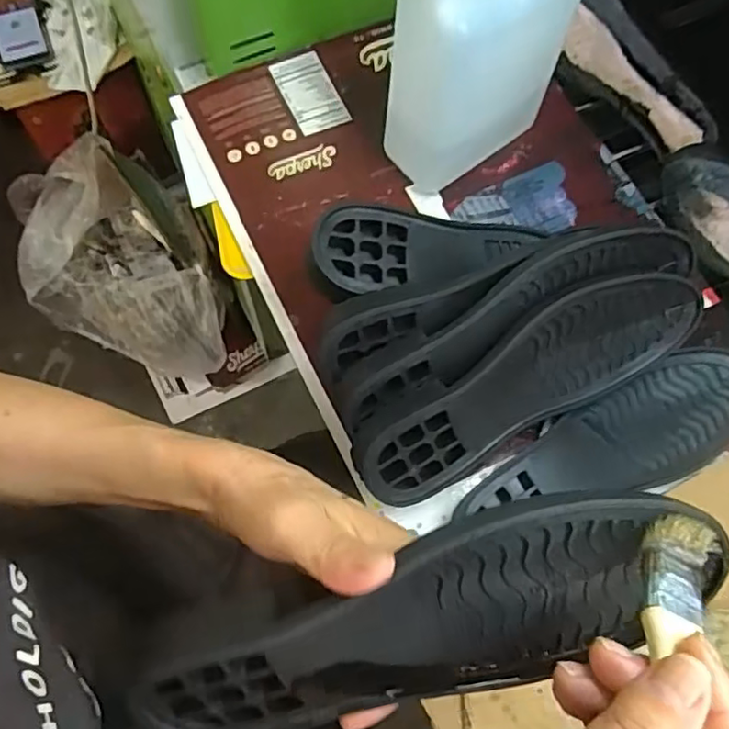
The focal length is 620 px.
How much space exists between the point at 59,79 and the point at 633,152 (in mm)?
874

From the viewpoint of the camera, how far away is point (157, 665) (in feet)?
0.742

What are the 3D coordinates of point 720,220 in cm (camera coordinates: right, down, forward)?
(30.0, -12.0, 54.2)

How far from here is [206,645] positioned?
22.7 centimetres

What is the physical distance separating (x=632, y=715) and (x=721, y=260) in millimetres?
477

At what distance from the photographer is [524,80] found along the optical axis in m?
0.487

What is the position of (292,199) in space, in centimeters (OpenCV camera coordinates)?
(-6.0, -13.6, 53.5)

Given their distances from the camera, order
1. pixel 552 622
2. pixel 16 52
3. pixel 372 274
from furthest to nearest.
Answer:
pixel 16 52, pixel 372 274, pixel 552 622

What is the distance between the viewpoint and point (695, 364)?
46.7 cm

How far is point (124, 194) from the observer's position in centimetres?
116.9

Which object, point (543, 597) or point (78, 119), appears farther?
point (78, 119)

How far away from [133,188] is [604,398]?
978 millimetres

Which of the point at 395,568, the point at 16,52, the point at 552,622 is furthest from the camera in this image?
the point at 16,52

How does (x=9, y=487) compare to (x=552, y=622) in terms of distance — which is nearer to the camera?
(x=552, y=622)

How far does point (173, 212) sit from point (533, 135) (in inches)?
29.63

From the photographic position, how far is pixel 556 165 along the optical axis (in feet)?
1.845

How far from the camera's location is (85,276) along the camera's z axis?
3.649 ft

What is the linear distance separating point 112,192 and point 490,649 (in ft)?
3.737

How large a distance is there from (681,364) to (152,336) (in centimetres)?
85.4

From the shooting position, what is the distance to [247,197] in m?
0.540

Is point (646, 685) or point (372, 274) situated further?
point (372, 274)

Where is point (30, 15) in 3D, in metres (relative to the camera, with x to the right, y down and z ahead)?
(-0.536, -0.556, 1.058)

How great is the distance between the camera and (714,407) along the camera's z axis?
1.502 ft
